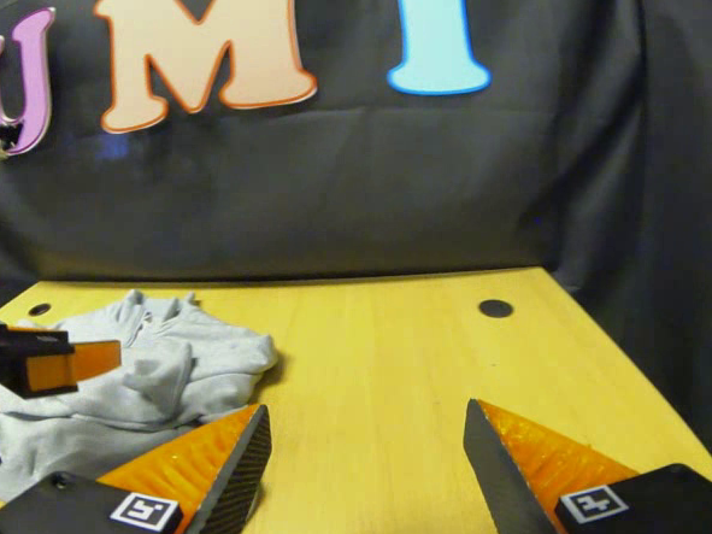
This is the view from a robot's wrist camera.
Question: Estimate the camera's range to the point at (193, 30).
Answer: 49.6cm

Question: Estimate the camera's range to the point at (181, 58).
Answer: 51.8cm

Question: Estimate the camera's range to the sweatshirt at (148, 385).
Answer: 33.8cm

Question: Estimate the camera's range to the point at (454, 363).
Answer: 46.9cm

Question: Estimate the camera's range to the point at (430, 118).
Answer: 59.6cm

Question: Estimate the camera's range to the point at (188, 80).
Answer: 54.0cm

